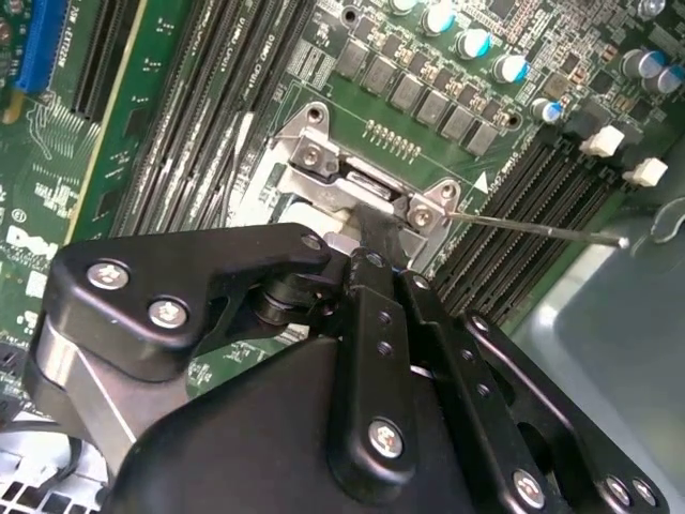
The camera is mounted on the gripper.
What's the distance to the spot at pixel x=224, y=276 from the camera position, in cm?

8.7 cm.

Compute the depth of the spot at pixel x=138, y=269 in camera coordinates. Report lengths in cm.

7.4 cm.

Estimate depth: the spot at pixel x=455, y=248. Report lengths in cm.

17.1 cm.

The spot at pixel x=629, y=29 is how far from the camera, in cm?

13.9 cm.

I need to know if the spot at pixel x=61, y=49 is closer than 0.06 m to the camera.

Nope.

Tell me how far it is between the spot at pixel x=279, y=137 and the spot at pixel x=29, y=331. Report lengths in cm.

14.4 cm.

